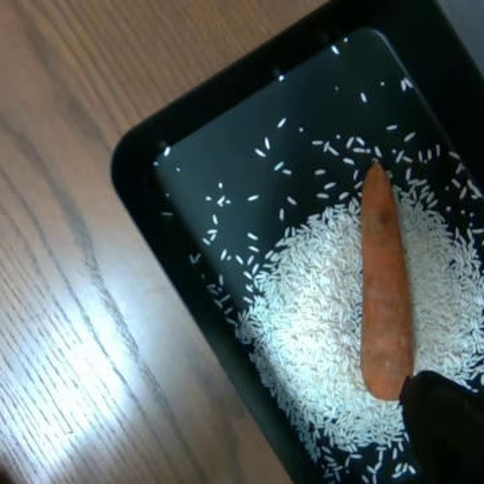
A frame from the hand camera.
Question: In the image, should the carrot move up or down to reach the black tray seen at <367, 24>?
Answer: up

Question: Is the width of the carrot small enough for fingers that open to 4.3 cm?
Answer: yes

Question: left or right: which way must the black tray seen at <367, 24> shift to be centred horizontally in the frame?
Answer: left

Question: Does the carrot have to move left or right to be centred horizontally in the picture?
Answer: left

